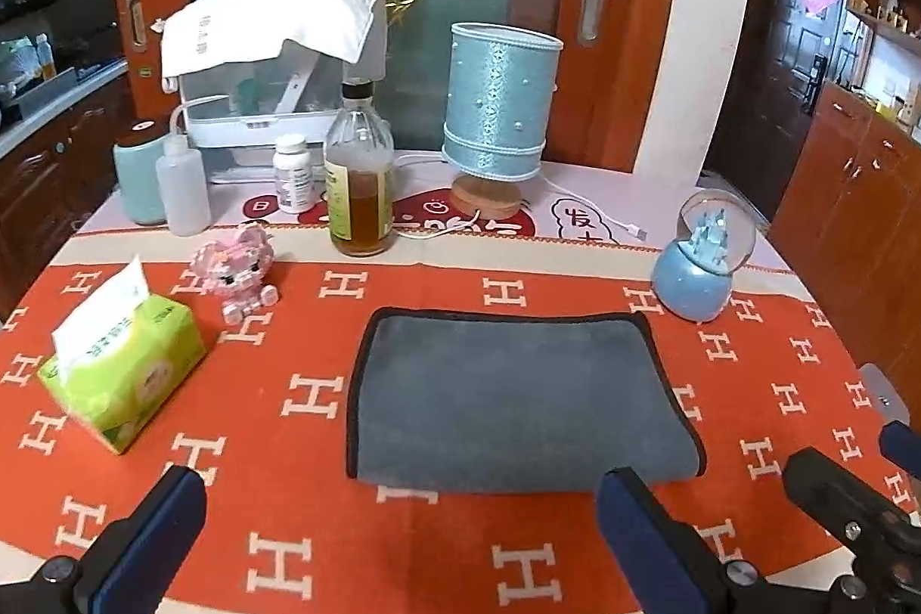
Looking at the blue lamp at (497, 117) and the orange tablecloth at (399, 546), the camera sits closer to the orange tablecloth.
The distance from the camera to the bottle at (359, 181) is 45.9 cm.
The distance of the green tissue box at (123, 367) from the orange tablecloth at (399, 546) is about 25.5 cm.
In reality, the bottle at (359, 181) is 7.1 cm wide.
The camera is separated from the blue snow globe at (705, 257) by 43.2 cm.
The nearer to the camera, of the grey towel at (513, 406) and the green tissue box at (123, 367), is the green tissue box.
